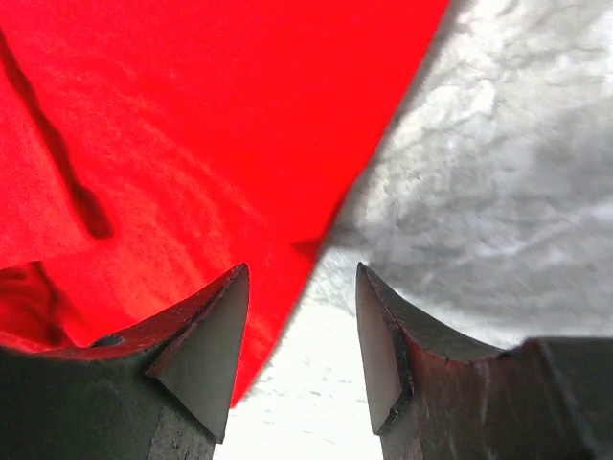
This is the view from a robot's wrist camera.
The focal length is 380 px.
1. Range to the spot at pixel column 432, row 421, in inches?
2.3 inches.
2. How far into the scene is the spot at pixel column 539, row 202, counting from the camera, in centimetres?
11.2 centimetres.
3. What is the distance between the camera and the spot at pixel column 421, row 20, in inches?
4.1 inches.
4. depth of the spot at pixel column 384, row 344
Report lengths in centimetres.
8.5 centimetres.
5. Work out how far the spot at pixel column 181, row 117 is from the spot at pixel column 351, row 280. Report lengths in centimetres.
10.1 centimetres.
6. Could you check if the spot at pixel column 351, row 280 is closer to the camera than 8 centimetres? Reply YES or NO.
NO.
